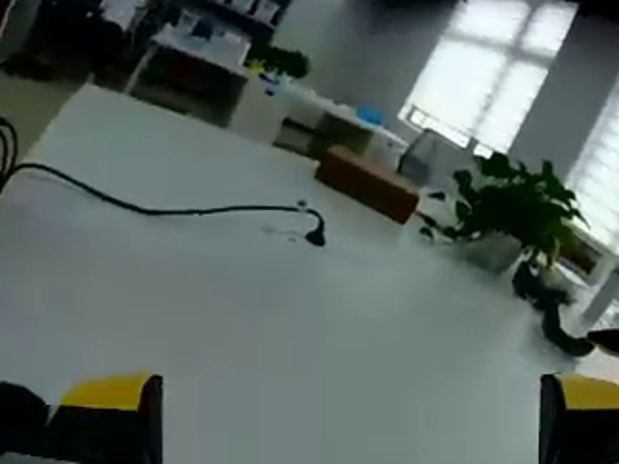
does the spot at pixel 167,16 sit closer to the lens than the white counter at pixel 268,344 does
Nope
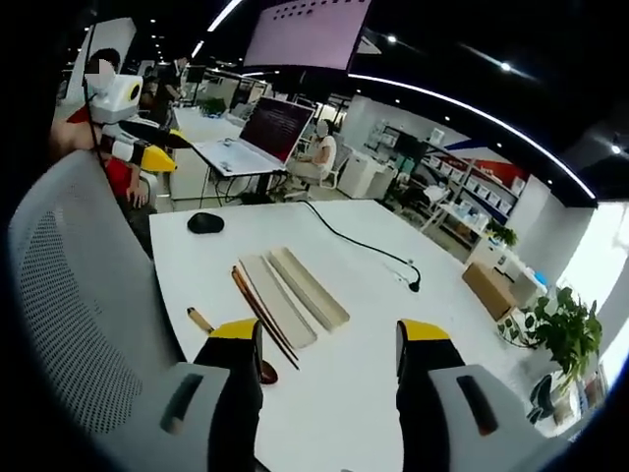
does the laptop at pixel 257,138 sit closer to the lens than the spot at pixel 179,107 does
Yep
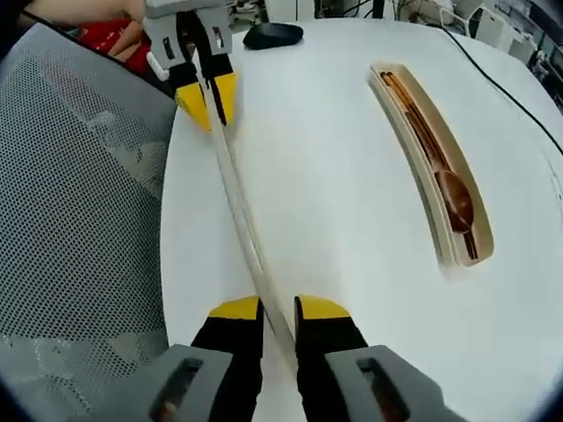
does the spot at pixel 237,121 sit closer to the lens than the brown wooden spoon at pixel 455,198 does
Nope
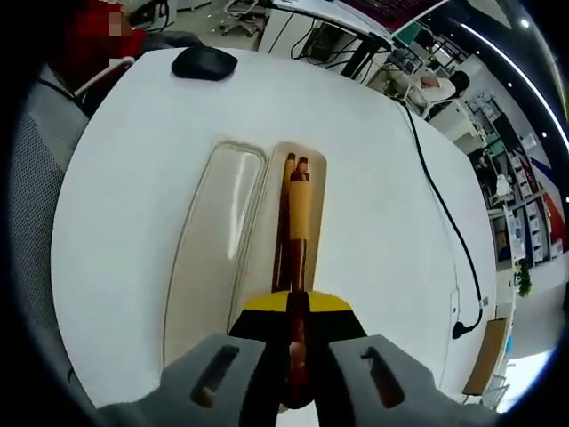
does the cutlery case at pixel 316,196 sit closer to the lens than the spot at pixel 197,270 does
Nope
